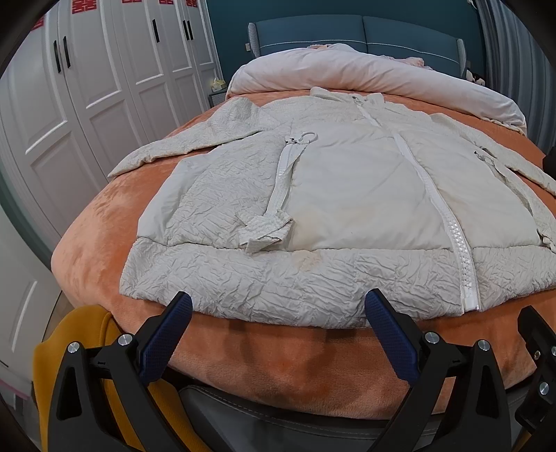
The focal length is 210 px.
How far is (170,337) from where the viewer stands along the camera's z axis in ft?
0.256

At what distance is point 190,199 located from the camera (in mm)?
200

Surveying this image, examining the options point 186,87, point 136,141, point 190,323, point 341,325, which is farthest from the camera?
point 186,87

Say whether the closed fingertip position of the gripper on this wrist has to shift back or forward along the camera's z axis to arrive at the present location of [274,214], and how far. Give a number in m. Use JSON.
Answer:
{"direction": "forward", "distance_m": 0.026}

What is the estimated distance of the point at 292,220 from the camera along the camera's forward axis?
5.74 inches

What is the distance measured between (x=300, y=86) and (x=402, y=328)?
42.93 inches

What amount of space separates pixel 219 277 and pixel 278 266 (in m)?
0.039

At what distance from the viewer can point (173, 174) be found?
25.1 cm

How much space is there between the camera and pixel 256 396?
106 mm

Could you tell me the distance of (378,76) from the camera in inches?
27.00

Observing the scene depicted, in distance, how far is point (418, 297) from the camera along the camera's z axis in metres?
0.101

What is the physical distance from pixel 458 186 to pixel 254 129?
365 mm

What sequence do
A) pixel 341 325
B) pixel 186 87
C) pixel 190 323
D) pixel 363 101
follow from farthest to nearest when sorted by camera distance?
pixel 186 87, pixel 363 101, pixel 190 323, pixel 341 325

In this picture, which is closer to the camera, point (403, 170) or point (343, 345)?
point (343, 345)

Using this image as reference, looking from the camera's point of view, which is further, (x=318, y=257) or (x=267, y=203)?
(x=267, y=203)

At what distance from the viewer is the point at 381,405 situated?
84mm

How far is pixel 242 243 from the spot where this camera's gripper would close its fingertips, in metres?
0.041

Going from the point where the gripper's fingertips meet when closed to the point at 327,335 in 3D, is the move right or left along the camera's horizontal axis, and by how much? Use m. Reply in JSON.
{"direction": "right", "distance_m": 0.030}

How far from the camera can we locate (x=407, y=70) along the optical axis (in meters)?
0.616

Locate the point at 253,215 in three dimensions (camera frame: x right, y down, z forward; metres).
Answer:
(-0.020, -0.015, 0.162)

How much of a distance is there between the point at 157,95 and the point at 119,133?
1.370 feet

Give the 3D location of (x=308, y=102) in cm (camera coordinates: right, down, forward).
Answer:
(7.0, -32.7, 46.0)

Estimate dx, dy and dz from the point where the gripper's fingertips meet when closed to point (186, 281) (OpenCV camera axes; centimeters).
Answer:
(-6.5, -0.2, 0.6)

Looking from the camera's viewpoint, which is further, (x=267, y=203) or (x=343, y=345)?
(x=267, y=203)

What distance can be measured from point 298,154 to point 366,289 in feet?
0.546

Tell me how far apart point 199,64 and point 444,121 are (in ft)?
6.282

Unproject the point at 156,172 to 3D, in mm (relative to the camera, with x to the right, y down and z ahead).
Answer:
(-235, -116, 348)
